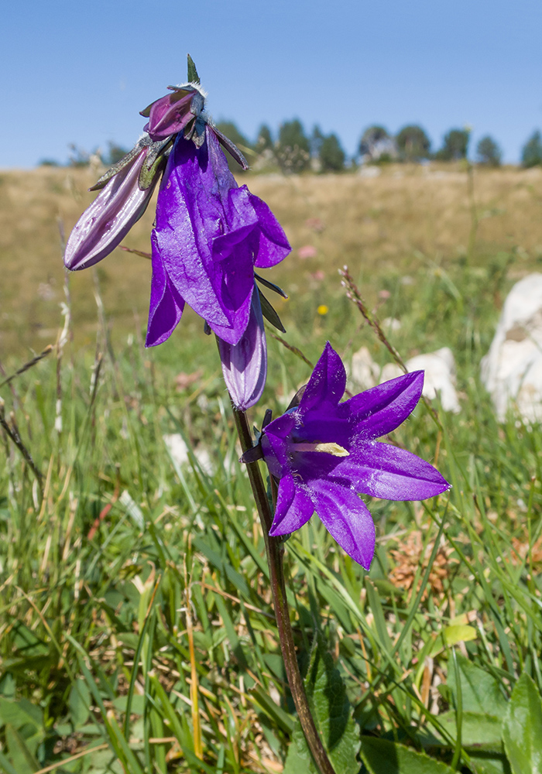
the open star-shaped purple flower at (344, 457) width, estimated: 3.8 cm
the dark purple bud at (109, 216) tip-to-tip length: 2.8 cm
the veined petal at (198, 233) longest visible dimension: 3.9 cm
the veined petal at (198, 233) - width: 1.7 cm
true width of the dark purple bud at (109, 216): 0.9 cm
farther item, the open star-shaped purple flower at (344, 457) vs the green leaf at (475, 731): the green leaf
the veined petal at (198, 233) camera distance: 13.8 cm
